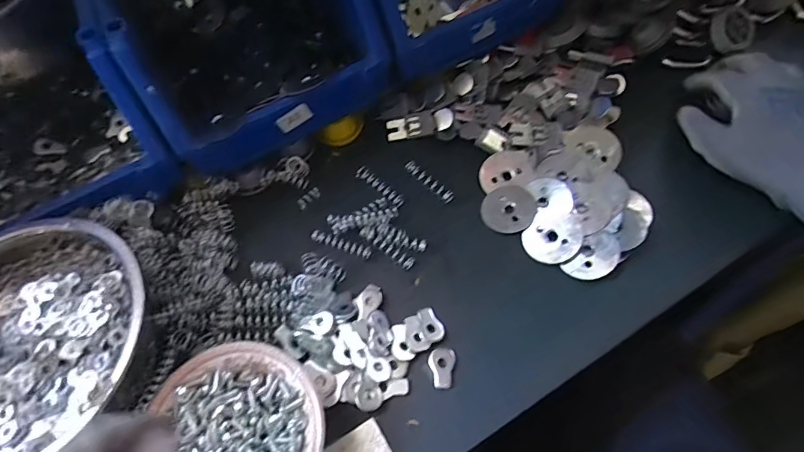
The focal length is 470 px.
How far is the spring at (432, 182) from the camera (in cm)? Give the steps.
Edge pixels: (405, 163), (452, 201)
Real span ≈ 5.5 cm
Span in the image = √((452 - 405)² + (201 - 163)²) = 60 px
Distance from the camera = focal length · real span / span in the image = 470 · 5.5 / 60 = 43.1 cm
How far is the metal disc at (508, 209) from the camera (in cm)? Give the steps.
Edge pixels: (479, 209), (537, 209)
Real span ≈ 5.0 cm
Span in the image = 537 - 479 = 58 px
Distance from the camera = focal length · real span / span in the image = 470 · 5.0 / 58 = 40.5 cm
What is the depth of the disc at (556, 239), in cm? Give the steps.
Edge pixels: (523, 249), (581, 232)
Real span ≈ 5.0 cm
Span in the image = √((581 - 523)² + (249 - 232)²) = 60 px
Distance from the camera = focal length · real span / span in the image = 470 · 5.0 / 60 = 39.2 cm
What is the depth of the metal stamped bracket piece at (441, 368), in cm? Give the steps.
Edge pixels: (441, 347), (441, 389)
Real span ≈ 3.1 cm
Span in the image = 389 - 347 = 42 px
Distance from the camera = focal length · real span / span in the image = 470 · 3.1 / 42 = 34.7 cm
